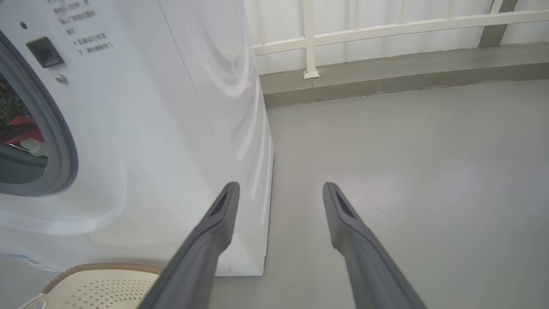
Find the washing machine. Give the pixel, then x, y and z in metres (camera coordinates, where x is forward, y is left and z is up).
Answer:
(179, 128), at (0.193, 0.088, 0.023)

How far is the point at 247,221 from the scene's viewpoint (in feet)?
1.182

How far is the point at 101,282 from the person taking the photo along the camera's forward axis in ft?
1.329

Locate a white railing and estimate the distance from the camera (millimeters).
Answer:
(386, 26), 887 millimeters

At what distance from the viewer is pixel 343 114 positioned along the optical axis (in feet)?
2.779

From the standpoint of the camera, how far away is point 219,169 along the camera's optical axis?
265mm

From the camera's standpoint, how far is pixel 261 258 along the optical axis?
1.403 ft

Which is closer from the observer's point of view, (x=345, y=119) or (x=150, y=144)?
(x=150, y=144)

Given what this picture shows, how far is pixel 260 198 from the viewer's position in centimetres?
47.4

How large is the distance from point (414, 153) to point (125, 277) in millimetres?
791

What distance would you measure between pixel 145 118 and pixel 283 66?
998mm

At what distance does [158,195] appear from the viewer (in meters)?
0.257

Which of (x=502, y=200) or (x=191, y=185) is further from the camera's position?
(x=502, y=200)

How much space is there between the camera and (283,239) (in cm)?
50.4

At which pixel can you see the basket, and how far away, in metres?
[94,283], 0.405 metres

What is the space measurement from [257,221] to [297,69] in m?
0.882

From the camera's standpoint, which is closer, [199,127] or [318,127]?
[199,127]

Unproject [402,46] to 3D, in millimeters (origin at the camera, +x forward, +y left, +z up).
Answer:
(1024, -642, 535)

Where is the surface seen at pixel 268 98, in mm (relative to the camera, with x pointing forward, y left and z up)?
(974, 29, 260)

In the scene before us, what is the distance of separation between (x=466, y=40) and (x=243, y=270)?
1385 millimetres
